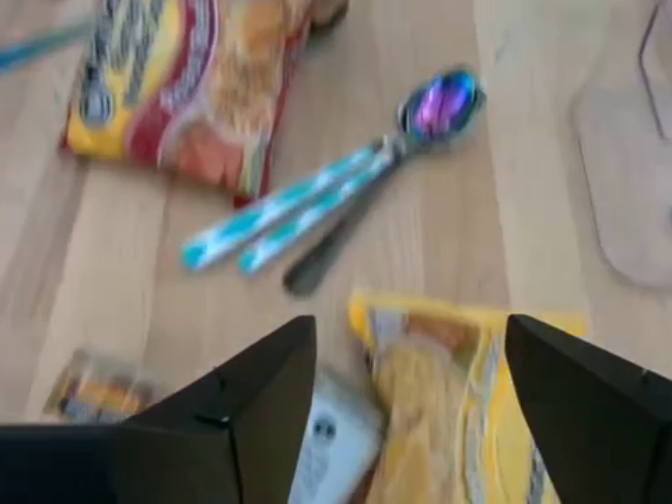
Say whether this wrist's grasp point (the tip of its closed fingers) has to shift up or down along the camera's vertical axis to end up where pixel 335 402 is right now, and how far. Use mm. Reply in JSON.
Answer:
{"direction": "down", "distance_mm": 40}

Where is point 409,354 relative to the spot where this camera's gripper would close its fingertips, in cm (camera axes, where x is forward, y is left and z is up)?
(7.7, -1.3, -2.3)

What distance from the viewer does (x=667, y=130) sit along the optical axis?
0.954ft

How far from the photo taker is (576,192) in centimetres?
26.9

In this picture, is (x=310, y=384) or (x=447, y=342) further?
(x=447, y=342)

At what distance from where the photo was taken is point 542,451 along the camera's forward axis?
0.09m

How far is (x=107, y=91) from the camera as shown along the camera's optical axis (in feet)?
0.77

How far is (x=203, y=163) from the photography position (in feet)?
0.78

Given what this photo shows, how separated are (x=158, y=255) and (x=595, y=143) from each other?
275 millimetres

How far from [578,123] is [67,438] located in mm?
327

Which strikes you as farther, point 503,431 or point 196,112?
point 196,112

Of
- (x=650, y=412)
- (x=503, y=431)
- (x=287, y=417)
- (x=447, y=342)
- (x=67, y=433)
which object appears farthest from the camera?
(x=447, y=342)

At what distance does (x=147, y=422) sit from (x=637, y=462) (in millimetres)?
67

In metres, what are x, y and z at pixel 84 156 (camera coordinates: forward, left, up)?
(0.263, 0.141, 0.054)

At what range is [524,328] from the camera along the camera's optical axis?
0.308ft

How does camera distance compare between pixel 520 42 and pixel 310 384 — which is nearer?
pixel 310 384

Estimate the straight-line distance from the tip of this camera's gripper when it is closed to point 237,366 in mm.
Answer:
46

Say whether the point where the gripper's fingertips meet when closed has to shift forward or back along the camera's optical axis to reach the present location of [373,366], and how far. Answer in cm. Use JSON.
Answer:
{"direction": "forward", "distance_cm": 8.3}

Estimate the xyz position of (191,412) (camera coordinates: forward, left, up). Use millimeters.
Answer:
(62, 19, -22)

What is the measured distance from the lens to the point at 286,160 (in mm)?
268

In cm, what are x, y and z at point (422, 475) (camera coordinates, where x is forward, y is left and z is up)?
(16.2, -3.2, -8.2)

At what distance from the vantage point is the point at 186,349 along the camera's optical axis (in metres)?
0.22

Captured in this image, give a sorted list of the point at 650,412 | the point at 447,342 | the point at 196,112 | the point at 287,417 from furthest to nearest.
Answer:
the point at 196,112 > the point at 447,342 > the point at 287,417 > the point at 650,412

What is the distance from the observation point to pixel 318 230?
25.0cm

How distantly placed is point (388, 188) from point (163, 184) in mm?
127

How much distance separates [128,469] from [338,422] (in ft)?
0.47

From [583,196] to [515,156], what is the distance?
48 millimetres
